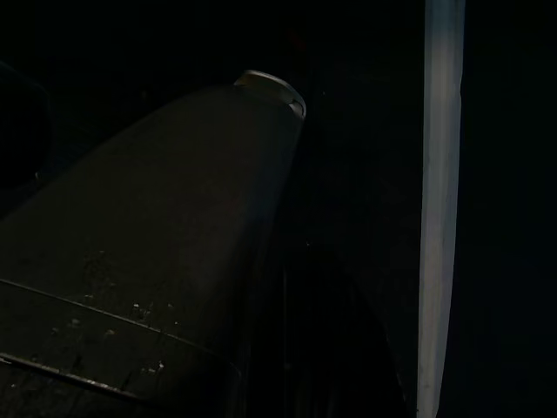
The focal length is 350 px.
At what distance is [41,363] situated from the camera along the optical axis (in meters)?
0.06

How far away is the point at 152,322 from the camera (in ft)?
0.21

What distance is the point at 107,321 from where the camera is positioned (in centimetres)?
6.2

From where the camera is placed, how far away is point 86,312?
0.208ft

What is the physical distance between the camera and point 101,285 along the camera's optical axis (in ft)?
0.22

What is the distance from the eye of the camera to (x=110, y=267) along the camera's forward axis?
7.1 centimetres

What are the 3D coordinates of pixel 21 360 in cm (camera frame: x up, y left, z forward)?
(-2.6, 4.2, 5.8)

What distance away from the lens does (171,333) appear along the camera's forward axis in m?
0.06

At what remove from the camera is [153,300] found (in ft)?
0.22

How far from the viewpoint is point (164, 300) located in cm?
6.8
